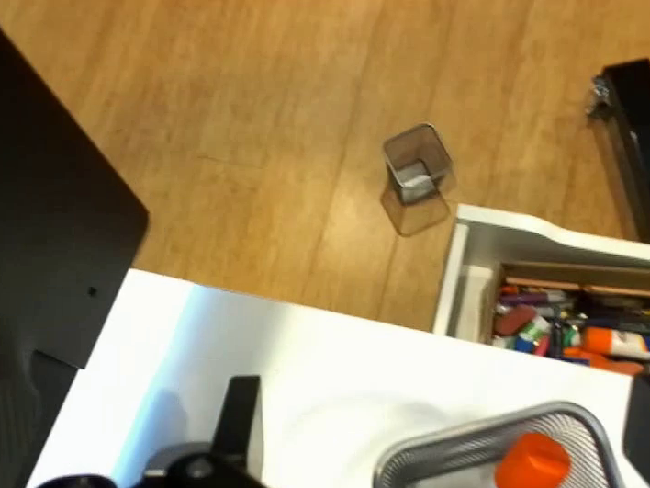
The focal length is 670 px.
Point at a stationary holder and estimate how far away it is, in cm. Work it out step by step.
Pixel: (419, 164)
Endpoints: (395, 136), (436, 223)
Apparent size = sqrt((436 - 395)^2 + (223 - 136)^2) = 96 px
Actual size: about 17.3 cm
Depth = focal length * actual size / apparent size = 670 * 17.3 / 96 = 120.7 cm
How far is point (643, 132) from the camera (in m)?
1.06
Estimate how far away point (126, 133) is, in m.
1.31
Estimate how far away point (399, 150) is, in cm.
116.0
